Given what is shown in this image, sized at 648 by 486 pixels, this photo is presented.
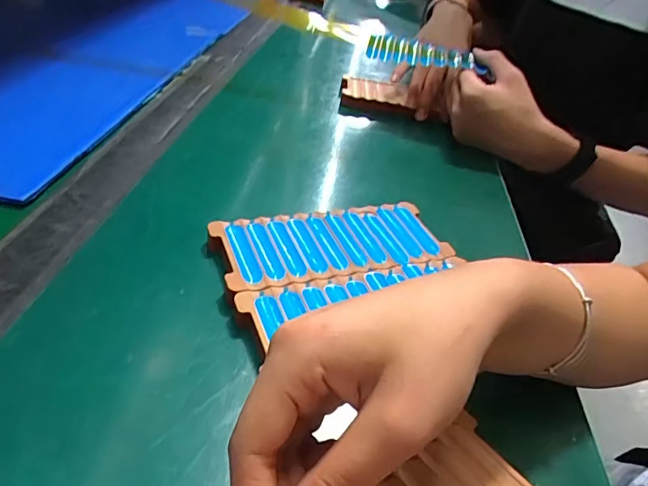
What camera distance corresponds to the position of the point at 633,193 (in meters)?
0.566

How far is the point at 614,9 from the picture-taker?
0.569m

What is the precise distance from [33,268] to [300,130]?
0.305 m

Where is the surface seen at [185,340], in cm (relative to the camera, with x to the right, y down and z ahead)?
(-8.2, 5.8, 28.4)

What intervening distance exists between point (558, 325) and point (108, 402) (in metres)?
0.232

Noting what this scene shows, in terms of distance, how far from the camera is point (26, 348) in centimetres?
26.4

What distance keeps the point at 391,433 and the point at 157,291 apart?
20.7cm

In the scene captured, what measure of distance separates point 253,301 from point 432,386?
0.160 m

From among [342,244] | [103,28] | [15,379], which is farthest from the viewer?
[103,28]

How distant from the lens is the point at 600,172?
0.535 m

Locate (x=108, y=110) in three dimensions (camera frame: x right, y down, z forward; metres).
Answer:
(-0.367, -0.225, 0.810)

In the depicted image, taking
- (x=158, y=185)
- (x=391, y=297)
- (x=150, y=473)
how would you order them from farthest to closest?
(x=158, y=185) > (x=150, y=473) > (x=391, y=297)

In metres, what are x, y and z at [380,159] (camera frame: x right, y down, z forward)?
(0.060, -0.088, 0.508)

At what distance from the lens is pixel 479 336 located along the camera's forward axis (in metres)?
0.177

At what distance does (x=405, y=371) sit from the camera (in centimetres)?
16.3

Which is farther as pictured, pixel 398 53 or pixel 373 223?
pixel 398 53

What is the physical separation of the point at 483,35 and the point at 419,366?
814 millimetres

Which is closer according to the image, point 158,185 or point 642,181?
point 158,185

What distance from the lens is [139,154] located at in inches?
16.99

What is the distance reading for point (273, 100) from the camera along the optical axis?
56.8 centimetres

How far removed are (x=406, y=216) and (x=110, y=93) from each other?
0.603m

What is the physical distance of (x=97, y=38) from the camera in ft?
2.275
